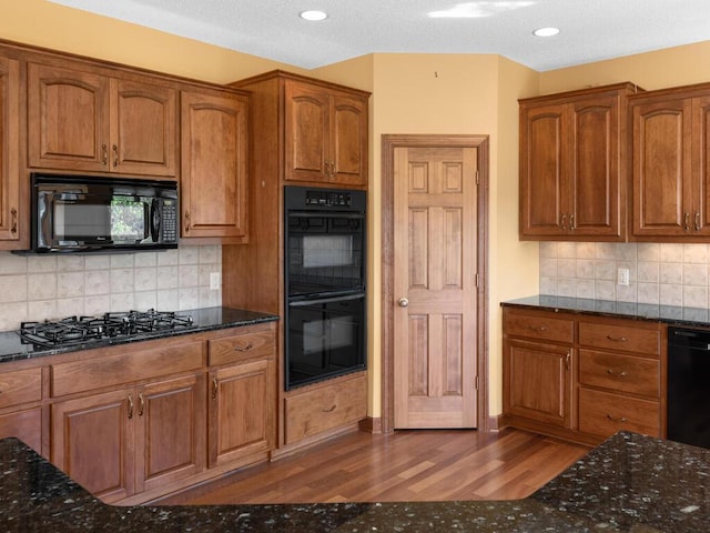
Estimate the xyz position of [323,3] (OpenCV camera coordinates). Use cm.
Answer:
(-18, -151, 340)

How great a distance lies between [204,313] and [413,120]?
1.96 metres

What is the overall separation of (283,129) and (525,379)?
2.41m

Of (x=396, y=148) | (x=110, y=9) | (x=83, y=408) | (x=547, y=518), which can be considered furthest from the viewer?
(x=396, y=148)

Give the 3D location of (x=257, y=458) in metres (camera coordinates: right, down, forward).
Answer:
(-0.59, 1.17, 3.62)

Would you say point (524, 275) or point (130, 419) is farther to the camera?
point (524, 275)

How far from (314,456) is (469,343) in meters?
1.35

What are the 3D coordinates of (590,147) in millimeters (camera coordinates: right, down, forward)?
(1619, -819, 4059)

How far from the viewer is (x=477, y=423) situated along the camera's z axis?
4234 millimetres

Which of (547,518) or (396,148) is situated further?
(396,148)

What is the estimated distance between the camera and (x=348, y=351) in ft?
13.5

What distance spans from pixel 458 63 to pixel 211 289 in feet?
7.69

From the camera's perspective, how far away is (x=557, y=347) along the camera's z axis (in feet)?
13.3

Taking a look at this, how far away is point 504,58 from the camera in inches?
169

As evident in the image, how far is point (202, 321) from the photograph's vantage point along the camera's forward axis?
135 inches

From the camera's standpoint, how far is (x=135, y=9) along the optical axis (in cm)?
343

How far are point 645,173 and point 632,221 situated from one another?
1.04 ft

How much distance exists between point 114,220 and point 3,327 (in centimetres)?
79

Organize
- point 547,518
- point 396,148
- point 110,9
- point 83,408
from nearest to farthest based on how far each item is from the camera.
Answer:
1. point 547,518
2. point 83,408
3. point 110,9
4. point 396,148

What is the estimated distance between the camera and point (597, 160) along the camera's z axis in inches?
159

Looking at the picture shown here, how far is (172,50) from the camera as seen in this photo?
3746mm

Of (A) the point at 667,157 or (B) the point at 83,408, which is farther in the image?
(A) the point at 667,157

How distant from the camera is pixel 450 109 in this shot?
4.19 meters
